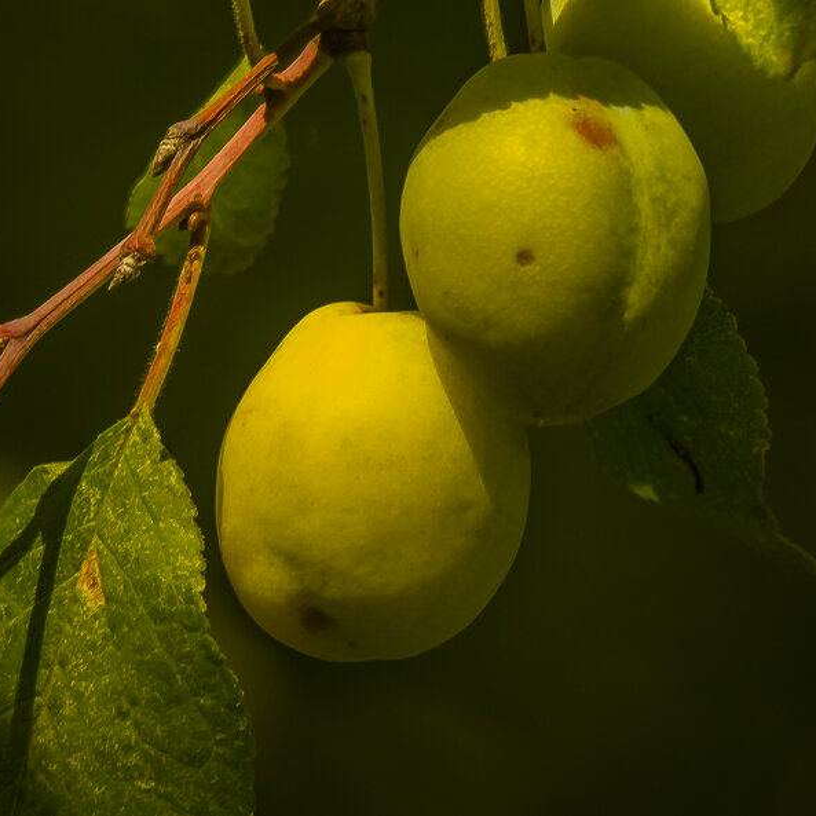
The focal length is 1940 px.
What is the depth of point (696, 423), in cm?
18.6
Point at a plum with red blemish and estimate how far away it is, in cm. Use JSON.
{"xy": [559, 233], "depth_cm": 15.2}
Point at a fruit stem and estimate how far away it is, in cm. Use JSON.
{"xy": [374, 168], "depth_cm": 17.8}
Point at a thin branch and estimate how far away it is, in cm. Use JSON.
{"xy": [201, 189], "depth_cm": 17.1}
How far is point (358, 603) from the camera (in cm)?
16.5
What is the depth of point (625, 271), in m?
0.153
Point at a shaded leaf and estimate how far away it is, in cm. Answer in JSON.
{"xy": [701, 435], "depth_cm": 18.6}
